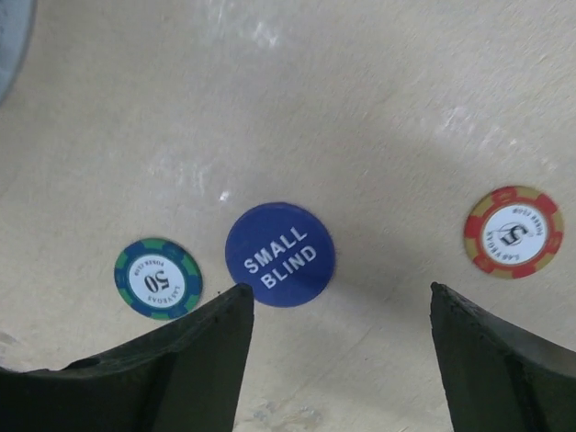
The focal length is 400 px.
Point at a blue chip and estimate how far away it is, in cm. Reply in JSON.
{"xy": [280, 255], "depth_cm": 17.2}
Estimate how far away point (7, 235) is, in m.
0.180
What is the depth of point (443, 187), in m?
0.162
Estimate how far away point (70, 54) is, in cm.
15.4
